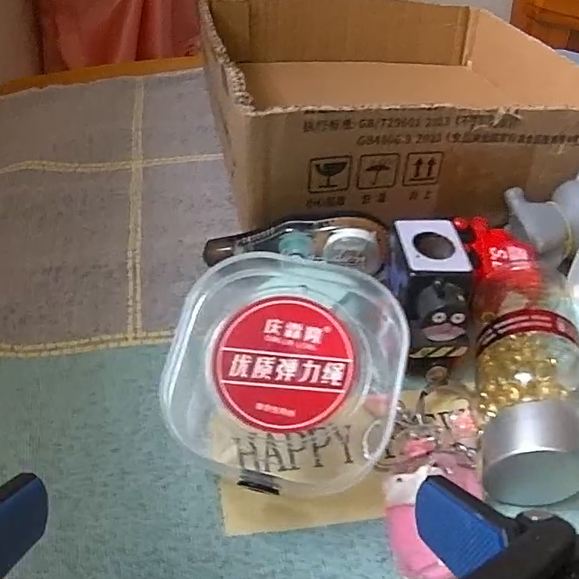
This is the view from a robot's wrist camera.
Operator: Before I do anything, I need to know how wide the round red label at pixel <283, 368> is. In mm, please.
Robot: 43
Operator: Based on this photo, what's the distance between the cardboard box at pixel <384, 108> and the round red label at pixel <283, 368>? In mm, please.
Robot: 131
Operator: From the camera, how far is the cardboard box at pixel <384, 108>? In mm, please.
Robot: 223
